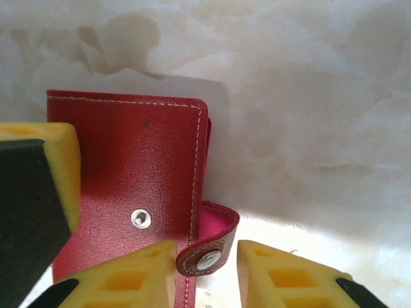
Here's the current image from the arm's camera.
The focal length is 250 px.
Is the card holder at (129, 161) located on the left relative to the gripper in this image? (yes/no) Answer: yes
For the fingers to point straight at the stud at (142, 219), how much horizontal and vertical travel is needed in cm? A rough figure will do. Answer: Translate 3 centimetres left and 0 centimetres up.
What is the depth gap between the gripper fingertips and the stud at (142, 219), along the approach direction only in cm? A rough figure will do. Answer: 2 centimetres from the fingertips.
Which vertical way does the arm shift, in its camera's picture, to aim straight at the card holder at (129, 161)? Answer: It has to go up to point at the card holder at (129, 161).
